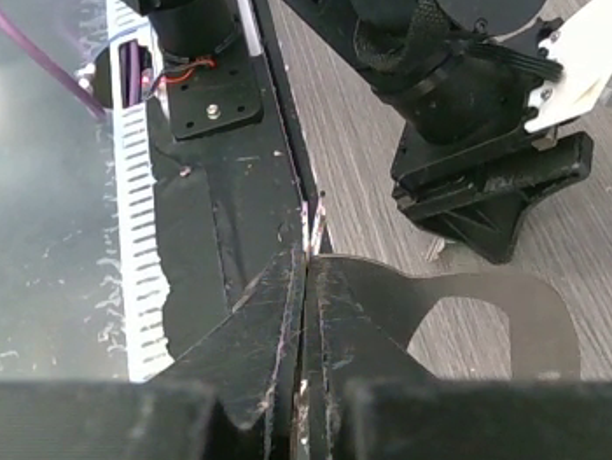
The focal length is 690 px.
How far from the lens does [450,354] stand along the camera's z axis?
0.386 m

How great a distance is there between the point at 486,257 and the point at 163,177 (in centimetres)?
23.7

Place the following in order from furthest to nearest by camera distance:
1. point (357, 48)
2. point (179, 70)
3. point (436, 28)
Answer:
point (179, 70) > point (357, 48) > point (436, 28)

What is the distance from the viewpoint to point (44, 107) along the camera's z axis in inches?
22.18

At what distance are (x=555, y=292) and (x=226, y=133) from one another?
0.256 metres

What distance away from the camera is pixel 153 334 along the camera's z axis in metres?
0.433

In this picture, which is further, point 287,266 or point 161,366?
point 161,366

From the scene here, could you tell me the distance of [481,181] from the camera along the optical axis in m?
0.325

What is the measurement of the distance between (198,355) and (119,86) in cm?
50.6

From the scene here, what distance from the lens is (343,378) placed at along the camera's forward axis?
0.268 ft

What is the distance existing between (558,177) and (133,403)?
0.964ft

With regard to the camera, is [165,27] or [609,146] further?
[165,27]

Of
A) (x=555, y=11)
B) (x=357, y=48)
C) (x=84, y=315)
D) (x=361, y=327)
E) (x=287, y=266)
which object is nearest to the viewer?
(x=361, y=327)

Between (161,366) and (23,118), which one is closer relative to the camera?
(161,366)

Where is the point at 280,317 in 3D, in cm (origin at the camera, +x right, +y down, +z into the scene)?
(-0.4, 1.3, 10.4)

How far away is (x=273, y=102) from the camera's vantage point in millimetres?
514

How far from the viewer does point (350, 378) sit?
82 mm

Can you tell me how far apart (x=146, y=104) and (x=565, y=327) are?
35.1cm

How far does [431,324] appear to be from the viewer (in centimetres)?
39.7

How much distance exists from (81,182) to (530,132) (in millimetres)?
345

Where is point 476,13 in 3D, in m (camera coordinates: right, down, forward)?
(0.055, -0.070, 0.216)

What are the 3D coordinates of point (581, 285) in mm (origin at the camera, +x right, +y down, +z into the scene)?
(156, 32, 388)

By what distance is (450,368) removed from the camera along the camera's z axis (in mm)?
382
